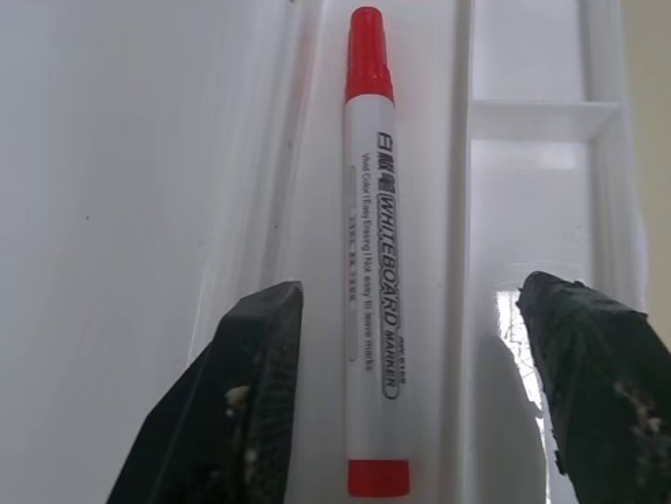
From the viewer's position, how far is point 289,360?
9.9 centimetres

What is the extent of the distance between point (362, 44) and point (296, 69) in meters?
0.02

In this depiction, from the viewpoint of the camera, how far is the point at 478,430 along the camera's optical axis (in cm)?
11.6

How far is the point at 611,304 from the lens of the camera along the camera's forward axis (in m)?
0.08

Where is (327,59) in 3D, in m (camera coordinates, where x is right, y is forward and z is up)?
(-0.002, 0.159, 0.057)

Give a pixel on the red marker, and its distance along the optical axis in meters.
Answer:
[375, 262], 0.123 meters

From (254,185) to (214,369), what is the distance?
0.271ft

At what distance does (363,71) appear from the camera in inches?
5.71

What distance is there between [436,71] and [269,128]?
0.05 meters

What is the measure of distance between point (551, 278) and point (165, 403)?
76 mm

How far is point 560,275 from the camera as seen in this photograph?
0.13m

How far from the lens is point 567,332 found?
0.08 metres

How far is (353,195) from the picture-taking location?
0.429 ft

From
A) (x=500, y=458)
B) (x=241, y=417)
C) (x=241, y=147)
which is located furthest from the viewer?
(x=241, y=147)

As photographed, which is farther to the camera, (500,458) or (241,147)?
(241,147)

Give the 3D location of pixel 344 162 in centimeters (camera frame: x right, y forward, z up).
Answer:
(0.2, 13.8, 2.3)

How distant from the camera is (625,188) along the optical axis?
0.13m

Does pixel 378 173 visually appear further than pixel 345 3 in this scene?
No
